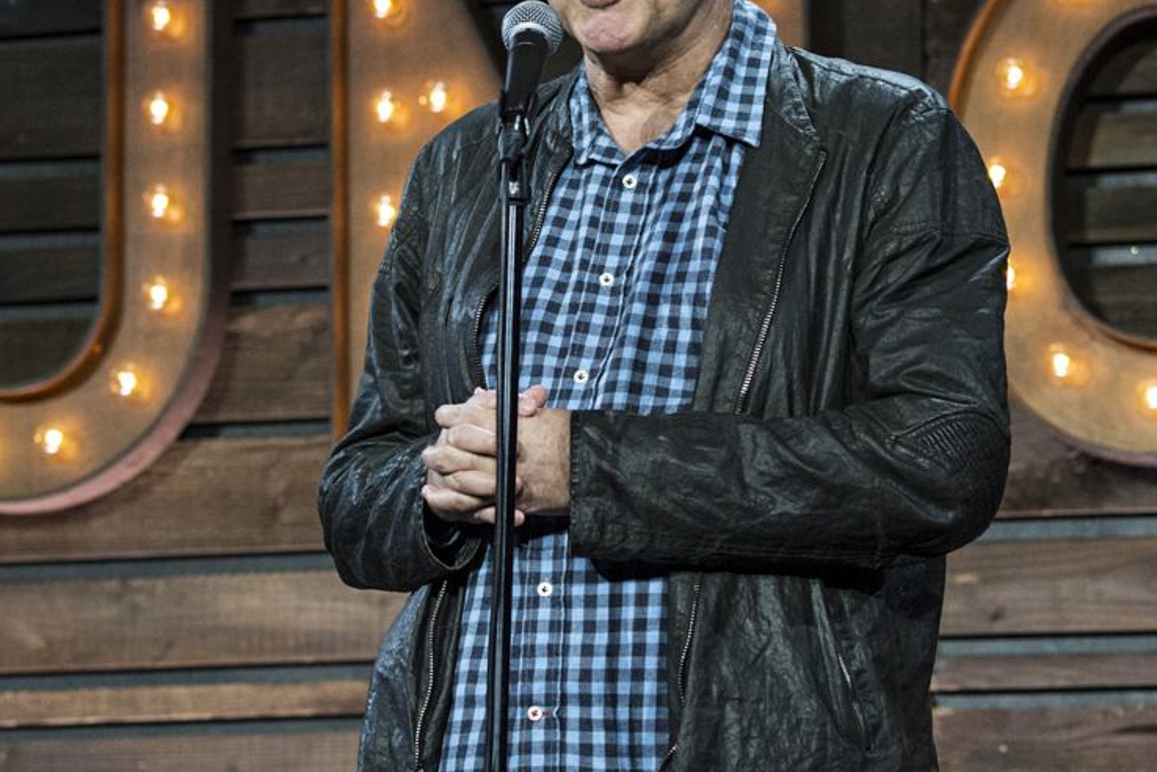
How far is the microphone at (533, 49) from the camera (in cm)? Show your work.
Edges: (526, 0), (527, 112)
Actual span across the line of sight ≈ 10.6 cm
Span in the image = √((527 − 526)² + (112 − 0)²) = 112 px
Focal length ≈ 4630 px
Distance from the camera = focal length × actual span ÷ span in the image = 4630 × 10.6 ÷ 112 = 438.2 cm
